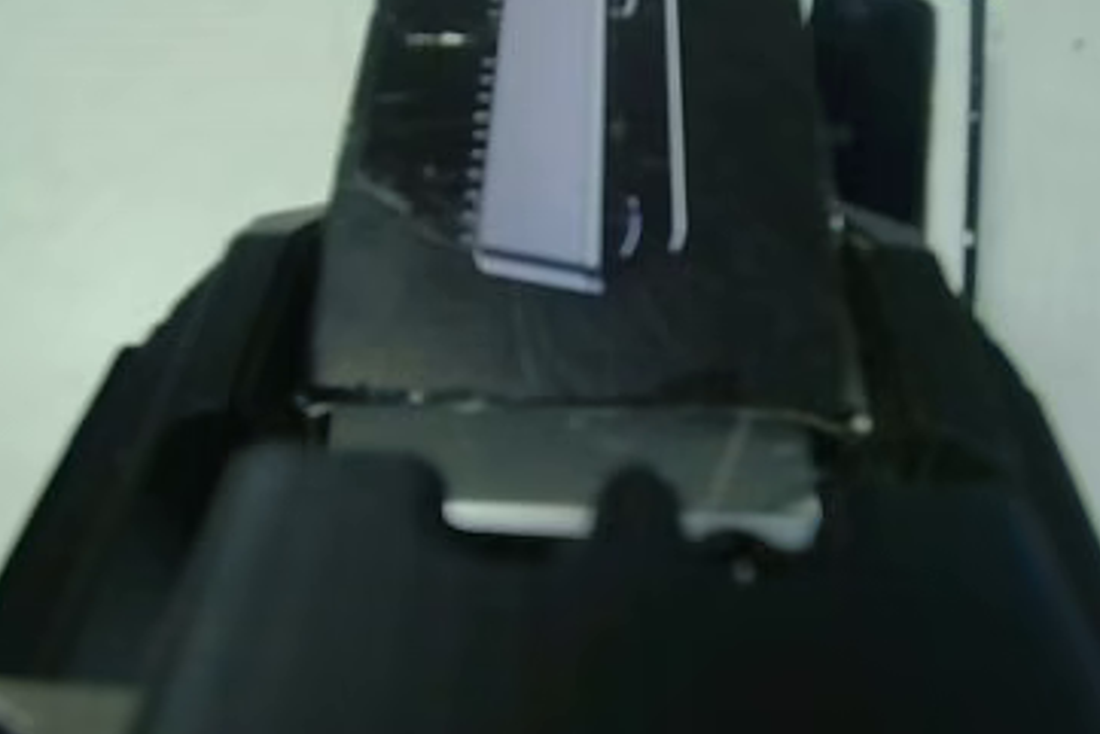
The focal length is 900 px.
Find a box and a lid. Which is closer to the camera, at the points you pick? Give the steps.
Box: pixel (961, 114), depth ≈ 18.9 cm
Lid: pixel (574, 114), depth ≈ 9.7 cm
Compare the depths: 9.7 < 18.9
Closer to the camera: lid
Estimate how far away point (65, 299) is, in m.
0.19
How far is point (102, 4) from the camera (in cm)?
22.7
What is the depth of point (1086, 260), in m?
0.20
